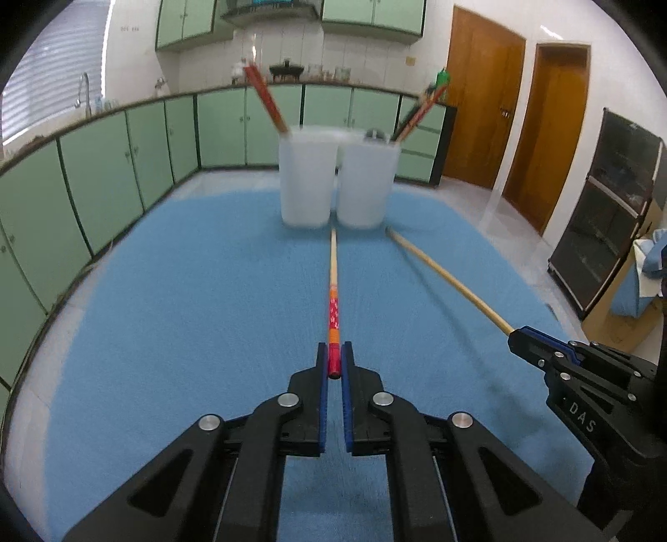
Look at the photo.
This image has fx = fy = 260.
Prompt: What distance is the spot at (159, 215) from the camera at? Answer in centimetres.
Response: Approx. 33.9 cm.

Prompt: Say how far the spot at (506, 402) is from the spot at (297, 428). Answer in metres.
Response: Approx. 0.200 m.

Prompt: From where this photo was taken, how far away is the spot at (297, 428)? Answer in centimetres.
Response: Approx. 6.6 cm.

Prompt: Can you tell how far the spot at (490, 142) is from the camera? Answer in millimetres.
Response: Approx. 2057 mm.

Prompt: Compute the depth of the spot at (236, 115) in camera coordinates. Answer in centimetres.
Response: Approx. 162.1 cm.

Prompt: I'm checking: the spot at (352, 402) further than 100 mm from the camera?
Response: No.

